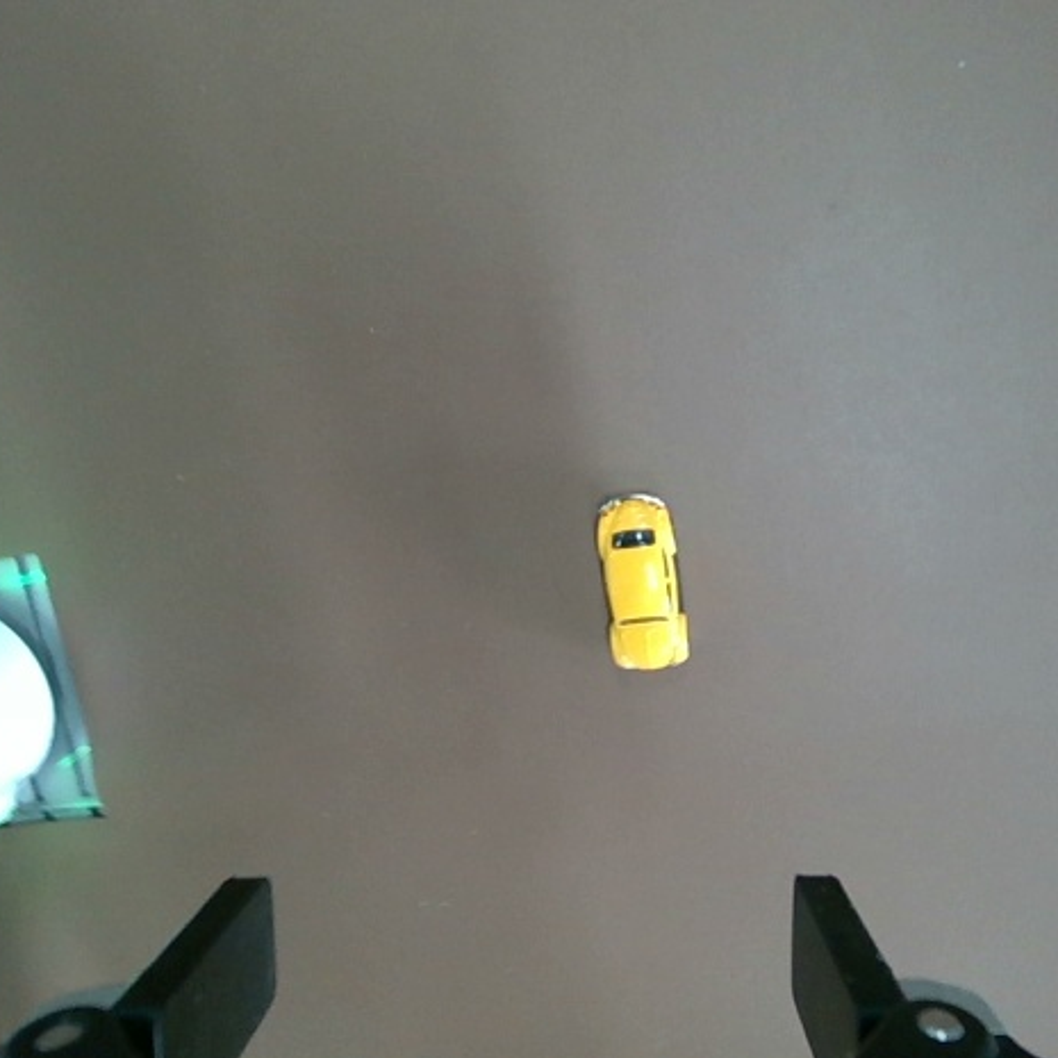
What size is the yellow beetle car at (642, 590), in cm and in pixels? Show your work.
Physical span ≈ 10.6 cm
Edges: (630, 494), (653, 667)
Span in pixels = √((653 − 630)² + (667 − 494)²) = 175 px
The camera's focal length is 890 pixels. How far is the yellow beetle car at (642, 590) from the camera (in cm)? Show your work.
Depth = focal length × physical span ÷ span in pixels = 890 × 10.6 ÷ 175 = 53.9 cm
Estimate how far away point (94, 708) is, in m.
0.626
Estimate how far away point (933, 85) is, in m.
0.479
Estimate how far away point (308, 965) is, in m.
0.643
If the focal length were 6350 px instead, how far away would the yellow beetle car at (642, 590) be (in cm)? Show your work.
Depth = focal length × physical span ÷ span in pixels = 6350 × 10.6 ÷ 175 = 384.6 cm
